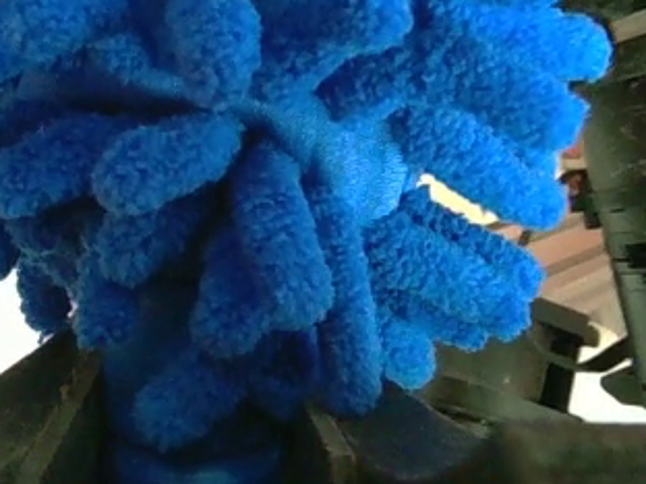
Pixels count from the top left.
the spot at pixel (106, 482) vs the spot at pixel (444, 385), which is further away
The spot at pixel (444, 385) is further away.
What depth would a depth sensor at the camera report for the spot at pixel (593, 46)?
0.101 meters from the camera.
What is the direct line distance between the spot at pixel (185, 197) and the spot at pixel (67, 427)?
Looks like 0.028 meters.
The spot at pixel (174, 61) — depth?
Approximately 0.086 meters.
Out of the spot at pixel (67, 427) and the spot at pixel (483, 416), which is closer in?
The nearer one is the spot at pixel (67, 427).
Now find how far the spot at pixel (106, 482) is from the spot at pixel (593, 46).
I get 0.079 meters.
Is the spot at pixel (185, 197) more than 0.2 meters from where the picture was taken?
no
